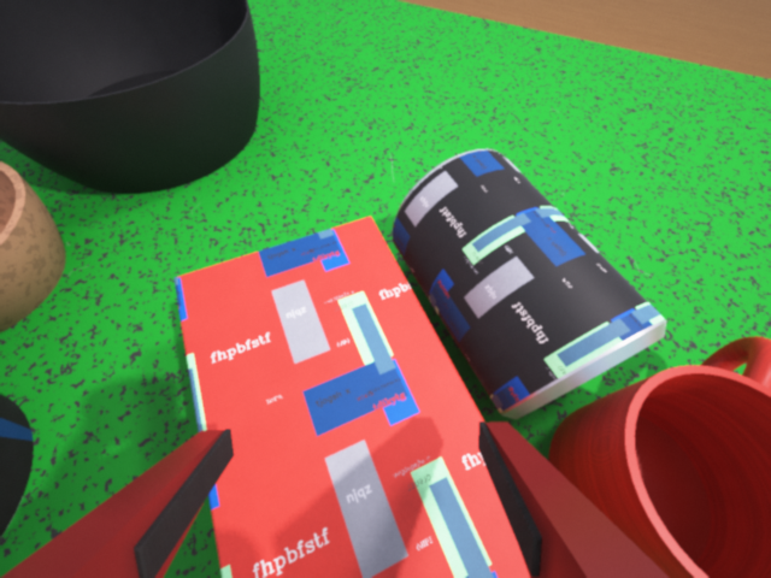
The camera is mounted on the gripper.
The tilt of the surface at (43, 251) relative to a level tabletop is 75 degrees.
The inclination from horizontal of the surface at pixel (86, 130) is 86 degrees.
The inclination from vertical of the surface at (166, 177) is 21 degrees.
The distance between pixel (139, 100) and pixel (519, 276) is 210 millimetres.
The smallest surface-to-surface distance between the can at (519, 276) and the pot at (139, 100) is 137 millimetres.
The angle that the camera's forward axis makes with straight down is 30 degrees.
